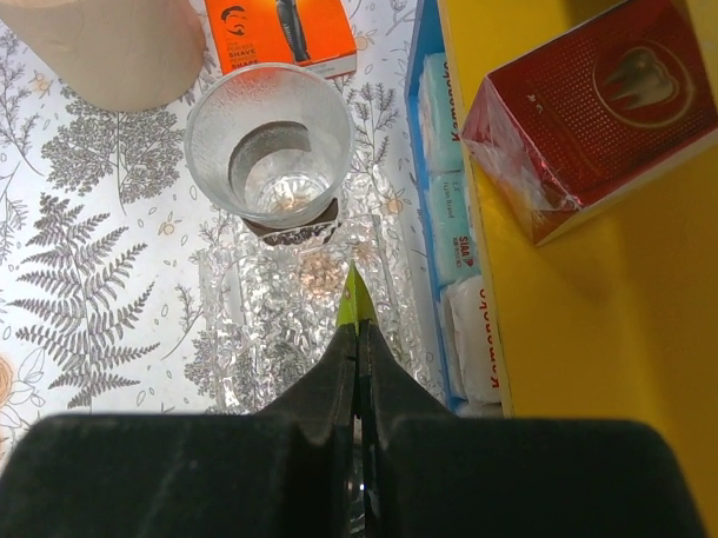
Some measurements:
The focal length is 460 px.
less depth (the crinkly tray near (268, 327) vs the spot at (704, 261))	The spot at (704, 261).
distance the crinkly tray near (268, 327) to the spot at (458, 234)	5.6 in.
the spot at (339, 12)/the spot at (458, 234) closer to camera	The spot at (458, 234).
camera range to the spot at (130, 220)	13.2 in.
farther from camera (the spot at (223, 38) vs the spot at (544, 86))	The spot at (223, 38).
the spot at (246, 55) distance to camera	13.3 in.
